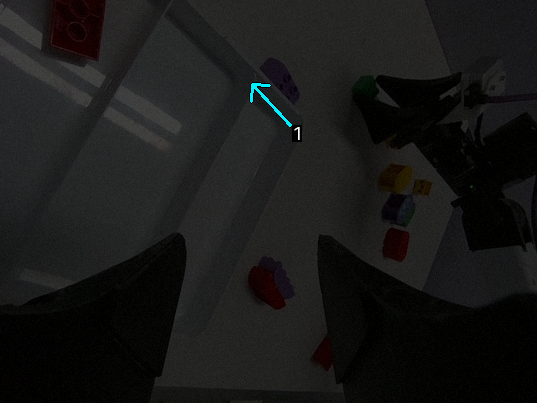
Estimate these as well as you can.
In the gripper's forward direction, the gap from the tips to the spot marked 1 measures 21.7 centimetres.
